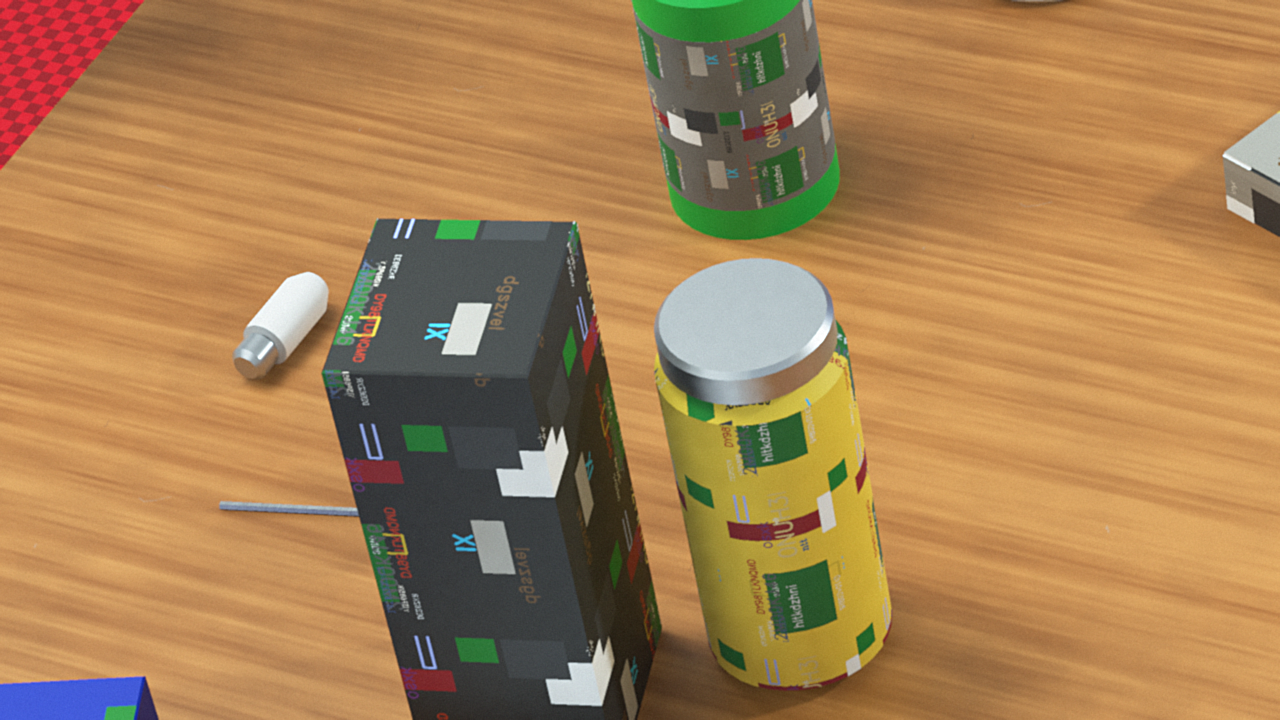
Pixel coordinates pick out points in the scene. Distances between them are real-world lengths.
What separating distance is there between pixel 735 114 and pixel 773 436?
0.851ft

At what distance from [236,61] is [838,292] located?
12.23 inches

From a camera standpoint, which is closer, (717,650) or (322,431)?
(717,650)

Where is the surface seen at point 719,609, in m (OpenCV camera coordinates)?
(0.028, 0.086, 1.695)

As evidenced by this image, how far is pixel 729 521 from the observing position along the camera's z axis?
1657 millimetres

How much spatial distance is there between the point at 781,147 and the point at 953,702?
271mm

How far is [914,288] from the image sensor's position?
1864mm

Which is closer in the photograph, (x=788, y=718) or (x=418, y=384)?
(x=418, y=384)

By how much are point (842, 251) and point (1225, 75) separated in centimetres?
17.4

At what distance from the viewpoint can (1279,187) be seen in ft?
6.022

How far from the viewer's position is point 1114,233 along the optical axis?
1.870 m

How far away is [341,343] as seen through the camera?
1.592 meters

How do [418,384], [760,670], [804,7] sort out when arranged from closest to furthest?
[418,384] < [760,670] < [804,7]

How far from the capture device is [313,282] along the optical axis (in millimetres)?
1893

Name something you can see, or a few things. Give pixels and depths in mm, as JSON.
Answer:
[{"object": "jar", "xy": [772, 474], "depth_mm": 1638}]

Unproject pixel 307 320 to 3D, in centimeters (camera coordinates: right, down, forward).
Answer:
(-12.8, -1.5, 188.7)

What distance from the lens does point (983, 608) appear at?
1.731 meters

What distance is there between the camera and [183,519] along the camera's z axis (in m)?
1.830
